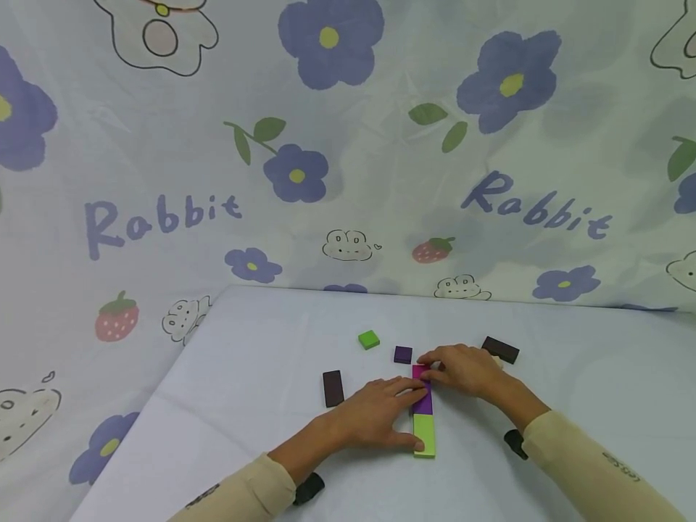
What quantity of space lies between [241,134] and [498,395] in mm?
534

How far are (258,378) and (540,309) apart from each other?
0.574 metres

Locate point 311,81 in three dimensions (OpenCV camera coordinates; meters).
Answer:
(-0.045, -0.248, 0.426)

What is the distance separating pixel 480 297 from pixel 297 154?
0.487m

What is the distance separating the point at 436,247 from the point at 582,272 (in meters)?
0.284

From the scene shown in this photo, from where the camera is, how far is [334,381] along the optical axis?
1.859 feet

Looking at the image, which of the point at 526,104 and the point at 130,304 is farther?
the point at 130,304

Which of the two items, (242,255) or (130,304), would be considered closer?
(130,304)

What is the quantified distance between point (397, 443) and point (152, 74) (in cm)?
59.5

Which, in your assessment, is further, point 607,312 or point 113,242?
point 607,312

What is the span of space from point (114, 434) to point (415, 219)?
595 millimetres

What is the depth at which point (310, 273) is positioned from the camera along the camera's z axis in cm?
71.5

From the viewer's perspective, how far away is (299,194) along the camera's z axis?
55.8 cm

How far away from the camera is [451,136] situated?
438 mm

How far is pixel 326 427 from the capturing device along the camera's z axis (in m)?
0.427

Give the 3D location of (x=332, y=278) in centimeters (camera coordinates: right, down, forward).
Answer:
(-3.2, 4.1, 71.9)

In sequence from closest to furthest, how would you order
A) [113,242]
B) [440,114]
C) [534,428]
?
[534,428] < [440,114] < [113,242]

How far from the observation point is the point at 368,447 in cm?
43.8

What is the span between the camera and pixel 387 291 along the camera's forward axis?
28.59 inches

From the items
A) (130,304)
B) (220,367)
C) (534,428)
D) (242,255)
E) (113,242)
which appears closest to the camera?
(534,428)

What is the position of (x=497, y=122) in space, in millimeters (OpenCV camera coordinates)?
(191, -198, 420)

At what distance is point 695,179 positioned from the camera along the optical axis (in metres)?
0.439

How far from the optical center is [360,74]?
0.407 meters
